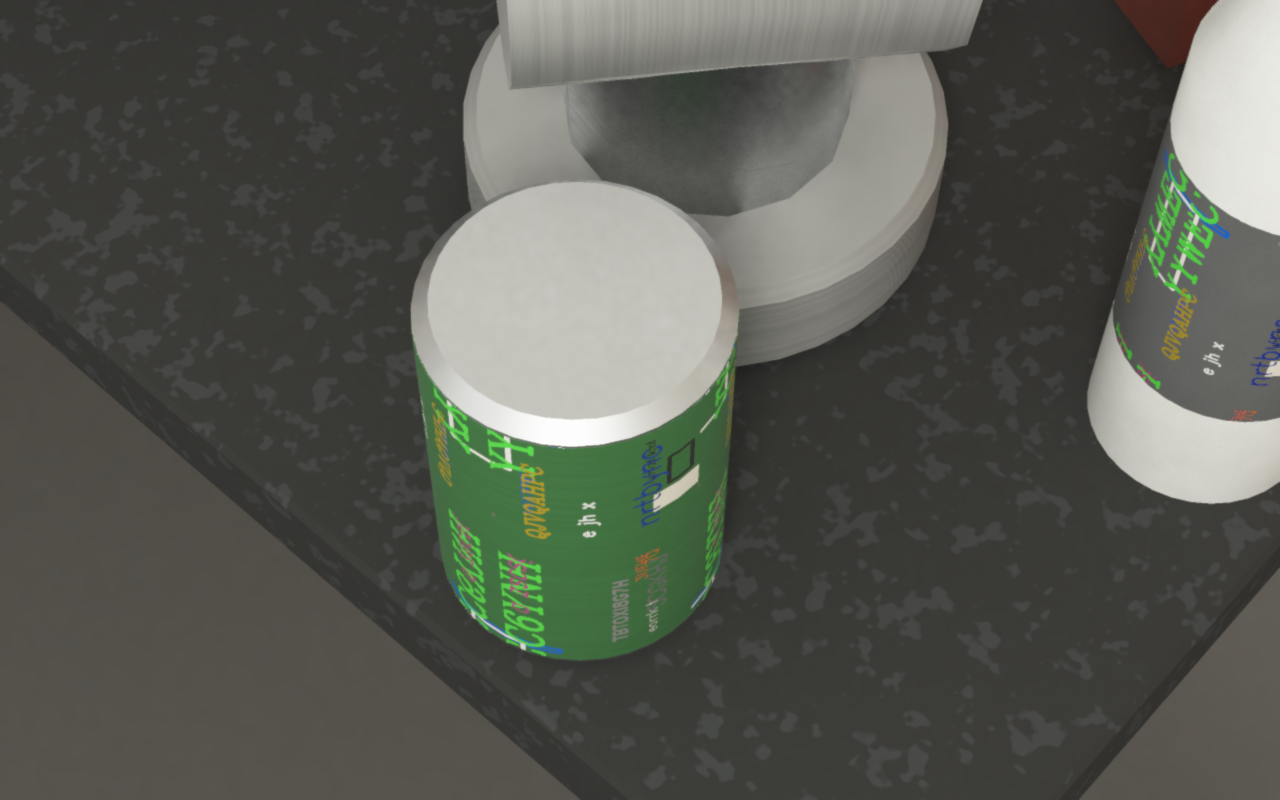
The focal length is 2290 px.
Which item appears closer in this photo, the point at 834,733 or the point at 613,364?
the point at 613,364

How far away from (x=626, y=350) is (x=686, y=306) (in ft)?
0.06

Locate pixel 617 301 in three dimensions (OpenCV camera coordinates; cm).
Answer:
(-0.5, -2.2, 51.1)

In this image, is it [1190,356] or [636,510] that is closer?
[636,510]

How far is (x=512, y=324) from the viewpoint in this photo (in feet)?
1.67

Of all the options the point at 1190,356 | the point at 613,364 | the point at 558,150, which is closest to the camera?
the point at 613,364

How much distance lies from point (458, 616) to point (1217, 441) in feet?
0.66

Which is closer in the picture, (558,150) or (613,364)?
(613,364)

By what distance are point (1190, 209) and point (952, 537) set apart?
119 millimetres

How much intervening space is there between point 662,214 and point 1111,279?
18.2 cm

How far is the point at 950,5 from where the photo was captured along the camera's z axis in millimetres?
544

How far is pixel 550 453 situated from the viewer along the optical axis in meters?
0.50

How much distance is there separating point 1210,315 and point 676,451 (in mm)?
138

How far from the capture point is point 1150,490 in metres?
0.61

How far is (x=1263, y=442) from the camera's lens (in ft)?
1.93

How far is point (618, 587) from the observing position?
21.67 inches

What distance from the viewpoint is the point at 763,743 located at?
1.877 feet

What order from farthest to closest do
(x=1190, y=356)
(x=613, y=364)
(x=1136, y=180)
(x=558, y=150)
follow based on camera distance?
1. (x=1136, y=180)
2. (x=558, y=150)
3. (x=1190, y=356)
4. (x=613, y=364)

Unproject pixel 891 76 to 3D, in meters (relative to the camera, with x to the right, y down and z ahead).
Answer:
(0.071, -0.092, 0.648)

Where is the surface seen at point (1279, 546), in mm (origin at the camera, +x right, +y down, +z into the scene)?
(170, 39, 607)

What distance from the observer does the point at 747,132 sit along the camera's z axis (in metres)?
0.59

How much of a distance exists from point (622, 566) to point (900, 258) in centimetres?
14.1

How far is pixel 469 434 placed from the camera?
50.6cm
